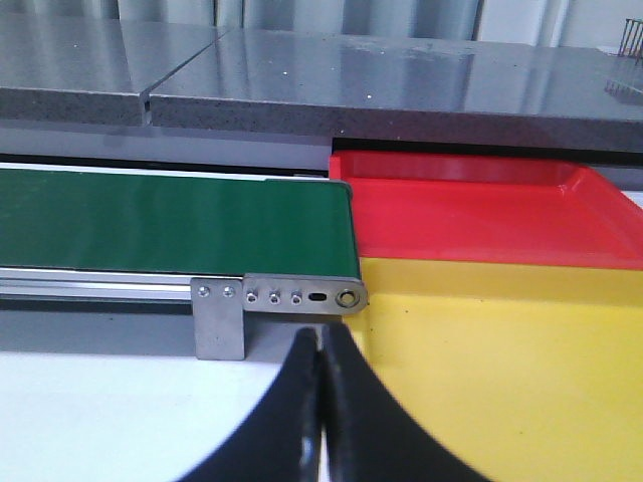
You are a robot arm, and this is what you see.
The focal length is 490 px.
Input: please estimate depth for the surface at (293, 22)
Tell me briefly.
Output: Close to 1.141m.
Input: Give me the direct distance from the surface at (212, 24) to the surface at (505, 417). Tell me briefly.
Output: Somewhere around 1.052m.
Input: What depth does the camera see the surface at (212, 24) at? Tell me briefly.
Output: Somewhere near 1.118m.
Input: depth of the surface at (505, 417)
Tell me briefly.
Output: Depth: 0.314m.
